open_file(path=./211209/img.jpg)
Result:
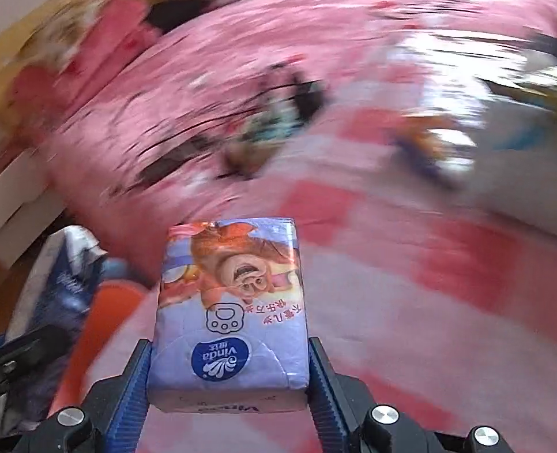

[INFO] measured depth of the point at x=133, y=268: 20.7 inches
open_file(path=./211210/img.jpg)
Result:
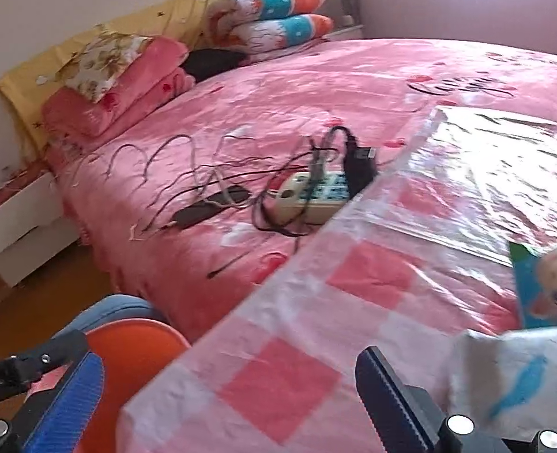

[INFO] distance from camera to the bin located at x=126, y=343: 14.7 inches
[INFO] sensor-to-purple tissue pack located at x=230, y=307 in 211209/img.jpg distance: 4.4 inches
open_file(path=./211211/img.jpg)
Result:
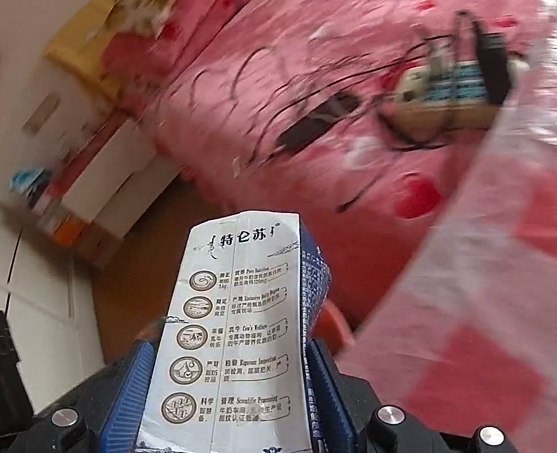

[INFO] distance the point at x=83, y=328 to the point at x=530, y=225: 66.7 inches
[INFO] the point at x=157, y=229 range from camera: 65.6 inches
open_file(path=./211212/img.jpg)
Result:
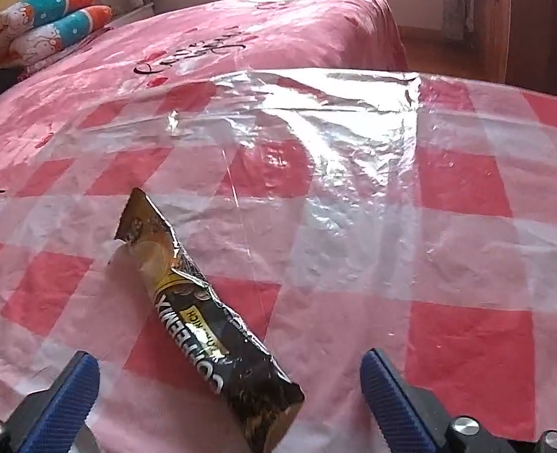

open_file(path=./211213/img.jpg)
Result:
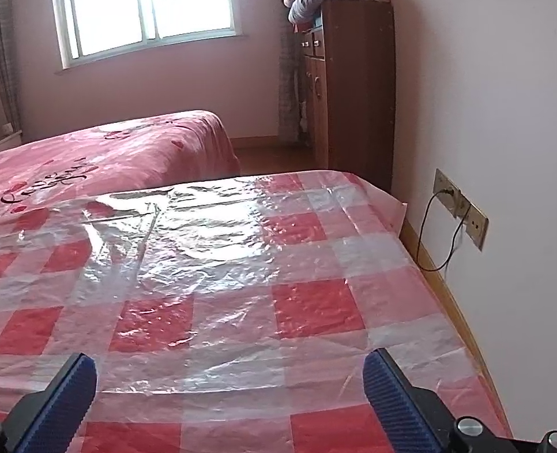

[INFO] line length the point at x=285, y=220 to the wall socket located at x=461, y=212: 32.3 inches
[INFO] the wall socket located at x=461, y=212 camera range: 37.5 inches
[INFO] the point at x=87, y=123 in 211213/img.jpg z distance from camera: 96.6 inches
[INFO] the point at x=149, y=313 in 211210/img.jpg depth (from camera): 19.4 inches
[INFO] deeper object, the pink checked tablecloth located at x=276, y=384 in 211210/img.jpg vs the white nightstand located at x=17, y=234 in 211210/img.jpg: The white nightstand
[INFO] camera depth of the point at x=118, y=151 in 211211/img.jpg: 57.4 inches
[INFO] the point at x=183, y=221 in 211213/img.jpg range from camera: 13.7 inches
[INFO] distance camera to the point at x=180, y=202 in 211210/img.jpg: 25.7 inches
